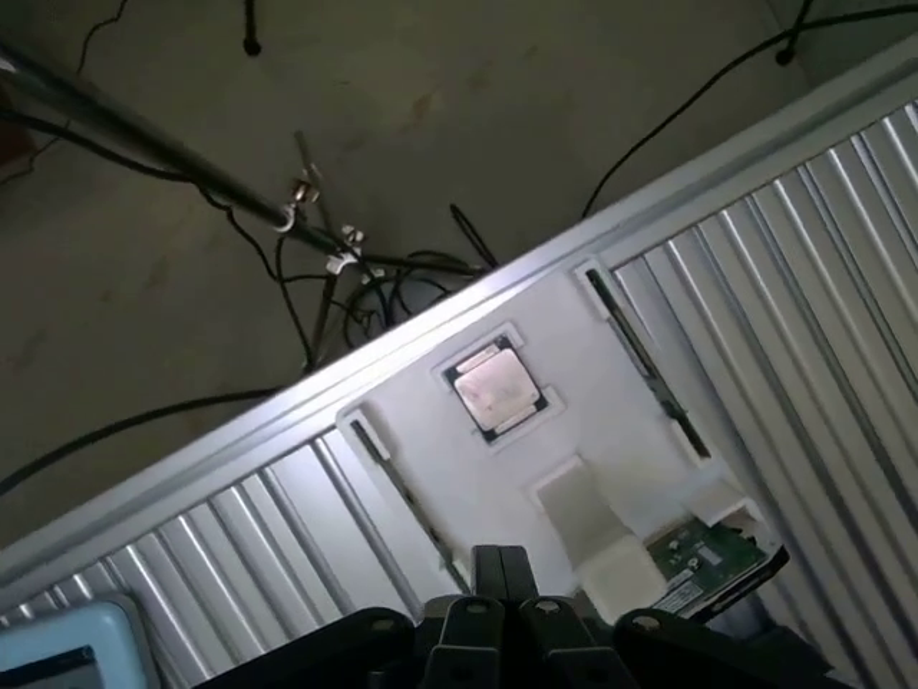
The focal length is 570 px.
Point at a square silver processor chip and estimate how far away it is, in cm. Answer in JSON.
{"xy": [495, 386], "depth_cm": 34.5}
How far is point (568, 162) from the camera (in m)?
1.215
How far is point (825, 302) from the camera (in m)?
0.369
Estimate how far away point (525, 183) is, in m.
1.214
